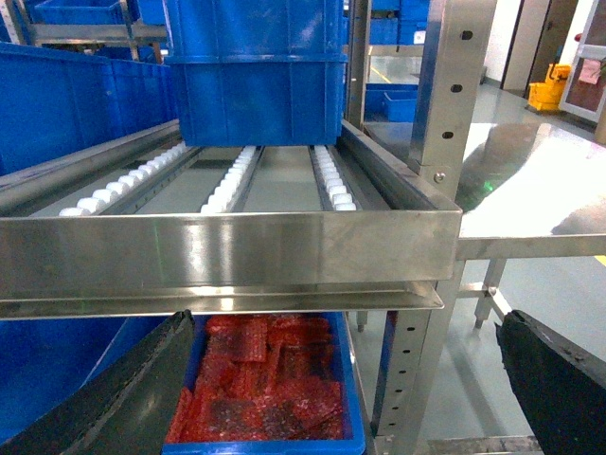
Assess if the surface at column 418, row 146 is at a larger distance from the camera than the surface at column 103, row 184. Yes or no? Answer: no
Assess if the surface at column 315, row 405 is at a larger distance from the camera than the surface at column 358, row 45. Yes or no? Answer: no
Assess if the surface at column 360, row 413 is at a larger distance from the camera than the surface at column 475, row 330. Yes or no? Answer: no
How far away from the viewer does the surface at column 329, row 192 sit in inches? A rough figure will do. Don't use digits. Answer: twenty inches
What is the Euclidean distance between the surface at column 418, row 146 and the surface at column 315, row 405 in inches? A rough figure will do. Don't use digits. Answer: twenty inches
In three-dimensional space, how far apart are the surface at column 475, row 330 and the surface at column 103, row 184 in inches? A rough figure will do. Don't use digits. Answer: fifty-four inches
